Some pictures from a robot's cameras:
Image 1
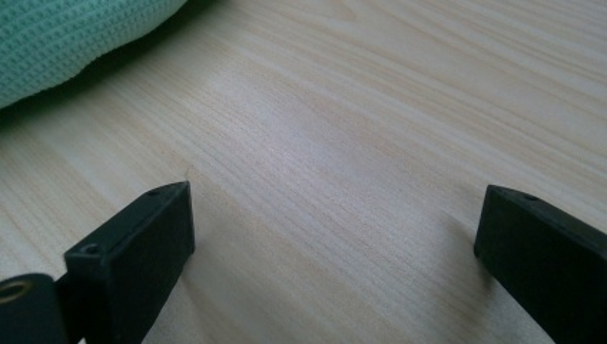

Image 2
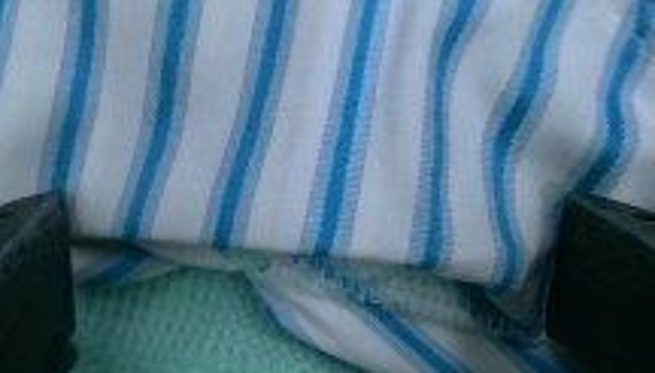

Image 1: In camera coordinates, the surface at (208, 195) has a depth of 10.8cm.
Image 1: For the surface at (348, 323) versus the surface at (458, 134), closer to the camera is the surface at (348, 323).
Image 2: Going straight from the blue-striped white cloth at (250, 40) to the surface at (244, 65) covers 0.3cm.
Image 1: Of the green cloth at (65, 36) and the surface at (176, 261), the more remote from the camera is the green cloth at (65, 36).
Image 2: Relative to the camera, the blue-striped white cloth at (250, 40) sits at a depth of 8.9cm.
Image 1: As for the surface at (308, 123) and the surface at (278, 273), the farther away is the surface at (308, 123).
